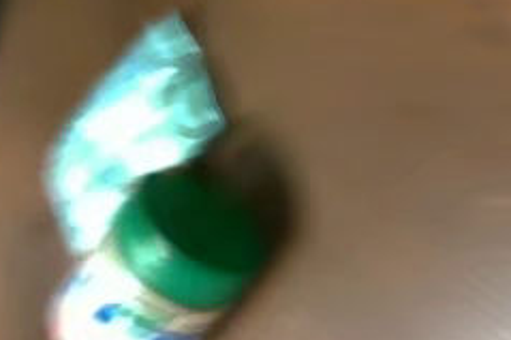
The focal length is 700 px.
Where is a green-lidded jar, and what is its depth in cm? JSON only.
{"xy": [178, 257], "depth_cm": 29.3}
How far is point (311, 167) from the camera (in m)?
0.312
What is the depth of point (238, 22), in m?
0.346
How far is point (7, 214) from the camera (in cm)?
51.5
